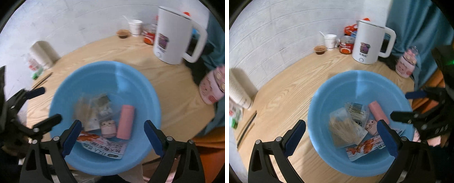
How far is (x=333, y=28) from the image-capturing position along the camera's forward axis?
470mm

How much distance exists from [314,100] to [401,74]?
0.44 meters

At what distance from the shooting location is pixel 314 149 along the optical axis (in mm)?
179

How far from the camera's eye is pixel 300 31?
31.7 cm

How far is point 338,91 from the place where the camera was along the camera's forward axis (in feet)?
0.81

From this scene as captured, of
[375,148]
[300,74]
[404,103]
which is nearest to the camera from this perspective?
[375,148]

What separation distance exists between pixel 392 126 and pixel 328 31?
0.60 metres

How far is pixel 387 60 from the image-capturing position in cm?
42.4

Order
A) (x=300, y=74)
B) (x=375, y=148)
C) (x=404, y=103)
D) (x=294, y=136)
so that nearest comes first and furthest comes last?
(x=294, y=136) → (x=375, y=148) → (x=404, y=103) → (x=300, y=74)

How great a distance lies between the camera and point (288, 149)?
0.06 meters

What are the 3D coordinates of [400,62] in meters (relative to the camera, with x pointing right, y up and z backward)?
(0.304, 0.152, -0.357)

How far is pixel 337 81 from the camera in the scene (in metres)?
0.24

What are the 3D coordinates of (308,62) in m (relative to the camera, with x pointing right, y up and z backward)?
(-0.158, 0.142, -0.383)

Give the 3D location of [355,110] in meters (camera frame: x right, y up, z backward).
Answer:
(0.039, -0.052, -0.230)

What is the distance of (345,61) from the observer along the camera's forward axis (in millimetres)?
400

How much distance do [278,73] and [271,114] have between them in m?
0.21

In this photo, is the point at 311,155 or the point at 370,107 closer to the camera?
the point at 311,155

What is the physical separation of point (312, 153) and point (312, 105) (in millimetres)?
132

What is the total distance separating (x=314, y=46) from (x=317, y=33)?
0.270 feet

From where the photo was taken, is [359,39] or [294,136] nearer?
[294,136]

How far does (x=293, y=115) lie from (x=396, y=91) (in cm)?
32.7

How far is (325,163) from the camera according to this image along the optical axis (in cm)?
15.9

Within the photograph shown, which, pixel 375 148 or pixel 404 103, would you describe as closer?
pixel 375 148
